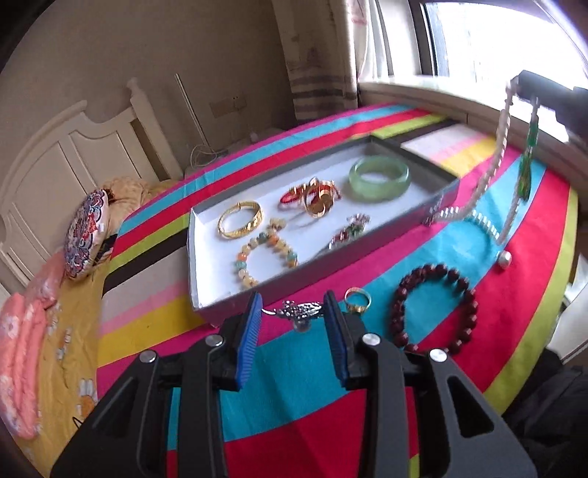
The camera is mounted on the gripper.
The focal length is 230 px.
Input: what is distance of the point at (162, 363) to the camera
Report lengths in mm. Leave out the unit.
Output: 67
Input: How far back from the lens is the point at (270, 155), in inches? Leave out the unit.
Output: 17
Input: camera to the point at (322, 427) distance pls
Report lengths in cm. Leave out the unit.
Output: 11
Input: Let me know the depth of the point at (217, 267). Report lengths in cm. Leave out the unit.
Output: 24
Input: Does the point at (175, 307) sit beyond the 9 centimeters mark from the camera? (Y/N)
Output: Y
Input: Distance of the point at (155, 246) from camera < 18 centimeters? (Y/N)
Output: N
